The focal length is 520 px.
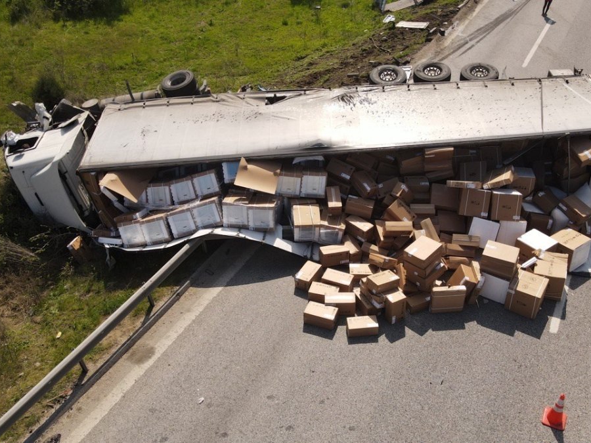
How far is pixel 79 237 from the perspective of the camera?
385 inches

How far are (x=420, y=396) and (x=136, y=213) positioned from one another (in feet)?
19.4

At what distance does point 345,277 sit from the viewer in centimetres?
882

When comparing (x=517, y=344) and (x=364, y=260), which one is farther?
(x=364, y=260)

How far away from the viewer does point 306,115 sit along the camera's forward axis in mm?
10252

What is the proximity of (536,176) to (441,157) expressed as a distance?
208cm

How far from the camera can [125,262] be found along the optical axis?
386 inches

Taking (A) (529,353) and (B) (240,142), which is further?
(B) (240,142)

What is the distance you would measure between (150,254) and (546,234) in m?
7.44

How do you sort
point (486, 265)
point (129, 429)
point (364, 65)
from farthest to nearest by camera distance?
point (364, 65) → point (486, 265) → point (129, 429)

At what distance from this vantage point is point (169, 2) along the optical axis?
70.7ft

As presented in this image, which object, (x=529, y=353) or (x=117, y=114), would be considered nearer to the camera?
(x=529, y=353)

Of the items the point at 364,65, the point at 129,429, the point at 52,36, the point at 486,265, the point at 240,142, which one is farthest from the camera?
the point at 52,36

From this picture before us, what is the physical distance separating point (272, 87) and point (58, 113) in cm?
601

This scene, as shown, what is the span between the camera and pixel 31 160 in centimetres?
986

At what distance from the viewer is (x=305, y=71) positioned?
15.9 metres

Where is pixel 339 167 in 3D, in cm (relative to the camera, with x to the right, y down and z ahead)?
(84, -103, 984)

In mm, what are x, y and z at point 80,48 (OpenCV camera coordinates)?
(-7457, -6026, 18487)

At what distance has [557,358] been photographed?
7.47 meters

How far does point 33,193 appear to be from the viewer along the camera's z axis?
999cm

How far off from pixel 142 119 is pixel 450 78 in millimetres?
7542

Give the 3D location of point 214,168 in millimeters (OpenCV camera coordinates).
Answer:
(-1527, -993, 9932)

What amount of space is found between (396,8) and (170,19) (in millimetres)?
8689
